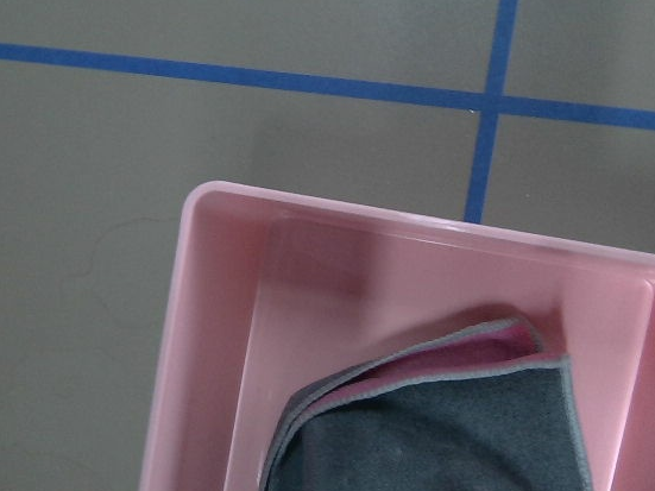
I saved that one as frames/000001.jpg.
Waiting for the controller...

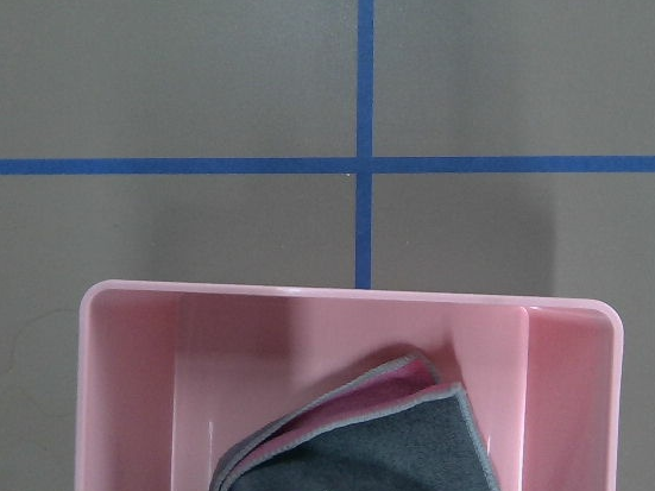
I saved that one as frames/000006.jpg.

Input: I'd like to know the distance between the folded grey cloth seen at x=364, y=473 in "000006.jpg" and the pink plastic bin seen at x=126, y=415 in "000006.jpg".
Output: The Euclidean distance from the folded grey cloth seen at x=364, y=473 in "000006.jpg" to the pink plastic bin seen at x=126, y=415 in "000006.jpg" measures 0.145 m.
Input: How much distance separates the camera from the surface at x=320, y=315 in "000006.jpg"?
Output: The camera's distance to the surface at x=320, y=315 in "000006.jpg" comes out to 0.351 m.
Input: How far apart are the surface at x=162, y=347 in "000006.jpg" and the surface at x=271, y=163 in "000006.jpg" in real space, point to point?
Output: Taking depth into account, the surface at x=162, y=347 in "000006.jpg" and the surface at x=271, y=163 in "000006.jpg" are 0.133 m apart.
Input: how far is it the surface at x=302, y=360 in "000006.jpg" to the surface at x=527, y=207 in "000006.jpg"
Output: The estimated distance from the surface at x=527, y=207 in "000006.jpg" to the surface at x=302, y=360 in "000006.jpg" is 0.173 m.
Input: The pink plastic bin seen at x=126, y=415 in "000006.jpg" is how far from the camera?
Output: The camera sees the pink plastic bin seen at x=126, y=415 in "000006.jpg" at a depth of 0.295 m.
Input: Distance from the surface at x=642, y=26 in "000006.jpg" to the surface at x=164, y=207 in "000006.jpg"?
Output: From the surface at x=164, y=207 in "000006.jpg" to the surface at x=642, y=26 in "000006.jpg" it is 0.322 m.
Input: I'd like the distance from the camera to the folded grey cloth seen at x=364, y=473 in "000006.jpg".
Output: The camera sees the folded grey cloth seen at x=364, y=473 in "000006.jpg" at a depth of 0.336 m.
